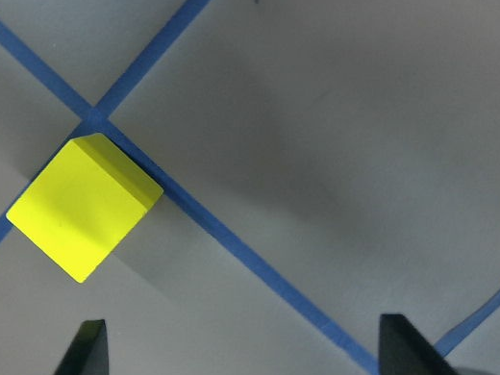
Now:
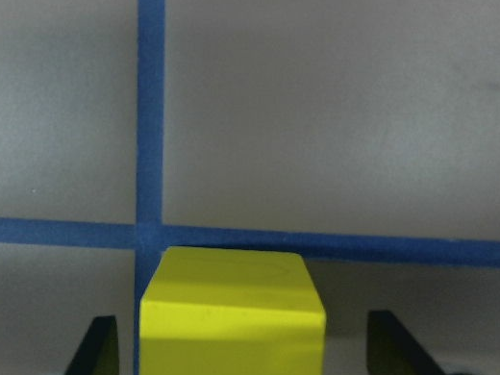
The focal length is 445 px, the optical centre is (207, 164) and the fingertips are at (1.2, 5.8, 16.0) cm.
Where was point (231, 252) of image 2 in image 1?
[130, 161]
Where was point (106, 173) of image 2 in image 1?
[100, 68]
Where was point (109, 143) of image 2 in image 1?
[114, 54]
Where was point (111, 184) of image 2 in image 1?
[97, 76]
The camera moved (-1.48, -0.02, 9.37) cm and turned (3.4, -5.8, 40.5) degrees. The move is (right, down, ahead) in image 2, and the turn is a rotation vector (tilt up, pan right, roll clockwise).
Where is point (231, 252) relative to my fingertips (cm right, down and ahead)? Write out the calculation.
In image 1: (130, 161)
Lens distortion: small
Without the rotation = (130, 161) rotated by (-3.4, 5.8, -40.5) degrees = (197, 220)
Disparity in x = 197 - 231 = -34 px
Pixels from centre = 197 - 207 = -10 px
Depth = (focal length * move right - pixels from centre * move ahead) / disparity = (445 * (-1.48) - (-10) * 9.37) / (-34) = (-658.6 - (-93.7)) / (-34) = -564.9 / (-34) = 16.6 cm
Right of the camera = (x - centre x) * depth / focal length = (231 - 207) * 16.6 / 445 = 0.9 cm
Down from the camera = (y - centre y) * depth / focal length = (252 - 164) * 16.6 / 445 = 3.3 cm
Offset = (right, down, depth) - fingertips = (0.9, 3.3, 16.6) - (1.2, 5.8, 16.0) = (-0.3, -2.5, 0.6) cm
Is that point where the fingertips would close? no
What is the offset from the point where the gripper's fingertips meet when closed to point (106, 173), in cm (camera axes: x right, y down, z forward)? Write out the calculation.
In image 1: (100, 68)
Lens distortion: small
Without the rotation = (100, 68) rotated by (-3.4, 5.8, -40.5) degrees = (117, 170)
Disparity in x = 117 - 106 = 11 px
Pixels from centre = 117 - 207 = -90 px
Depth = (focal length * move right - pixels from centre * move ahead) / disparity = (445 * (-1.48) - (-90) * 9.37) / 11 = (-658.6 - (-843.3)) / 11 = 184.7 / 11 = 16.8 cm
Right of the camera = (x - centre x) * depth / focal length = (106 - 207) * 16.8 / 445 = -3.8 cm
Down from the camera = (y - centre y) * depth / focal length = (173 - 164) * 16.8 / 445 = 0.3 cm
Offset = (right, down, depth) - fingertips = (-3.8, 0.3, 16.8) - (1.2, 5.8, 16.0) = (-5.0, -5.5, 0.8) cm
Is that point where the fingertips would close? no
